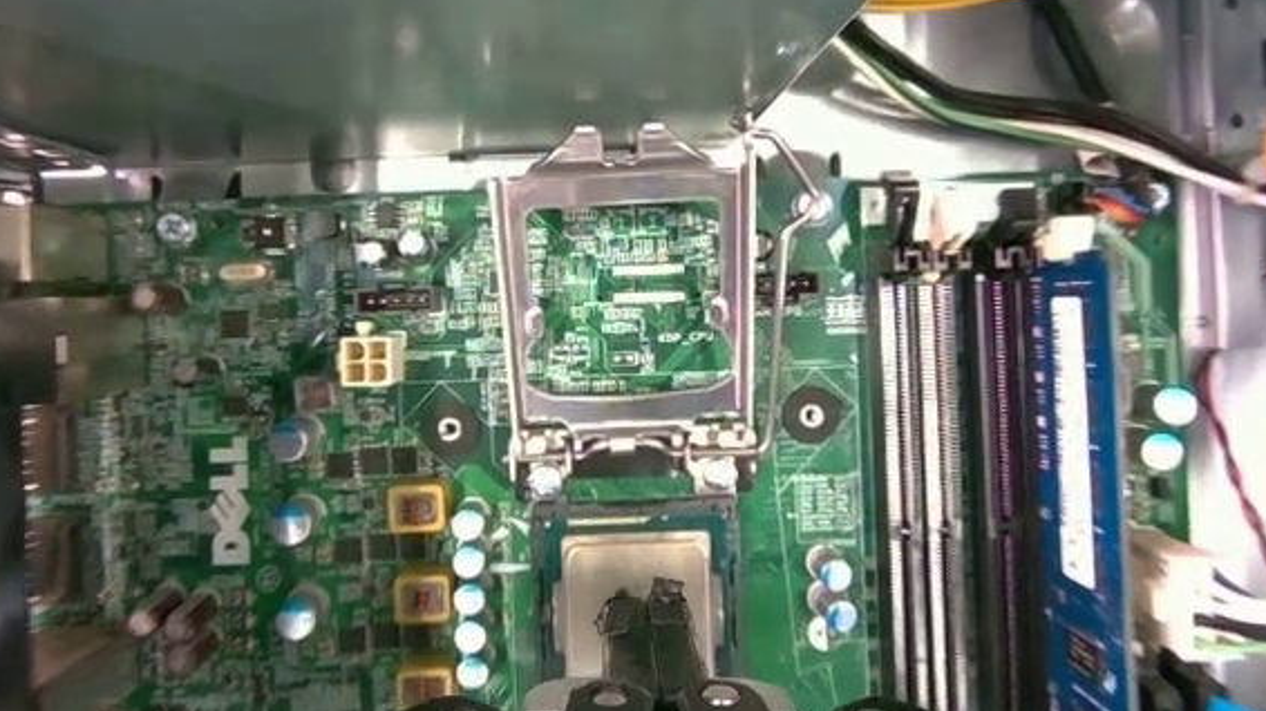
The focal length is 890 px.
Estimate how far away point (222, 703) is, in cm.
18.2
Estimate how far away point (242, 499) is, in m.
0.184
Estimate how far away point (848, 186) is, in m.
0.187
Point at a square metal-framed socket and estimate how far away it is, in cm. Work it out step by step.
Pixel: (703, 421)
Endpoints: (621, 152), (640, 444)
Apparent size = √((640 - 621)² + (444 - 152)²) = 293 px
True size ≈ 5.9 cm
Depth = focal length · true size / apparent size = 890 · 5.9 / 293 = 17.9 cm
